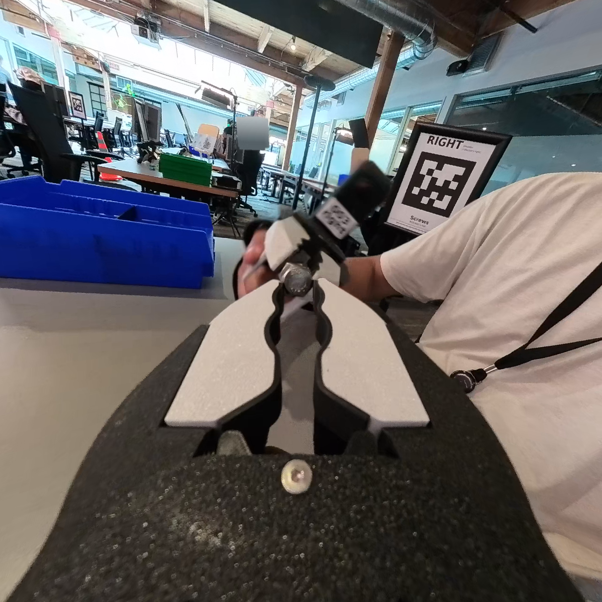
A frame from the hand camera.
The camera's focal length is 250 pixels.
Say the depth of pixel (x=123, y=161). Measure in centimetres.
about 172.5 centimetres

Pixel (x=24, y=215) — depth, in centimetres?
about 30.0 centimetres

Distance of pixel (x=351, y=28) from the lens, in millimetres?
about 3235 millimetres

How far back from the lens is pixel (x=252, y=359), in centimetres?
about 8.0 centimetres

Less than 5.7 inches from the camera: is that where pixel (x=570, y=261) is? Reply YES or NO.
NO

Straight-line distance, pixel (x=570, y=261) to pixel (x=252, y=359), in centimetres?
about 42.4 centimetres

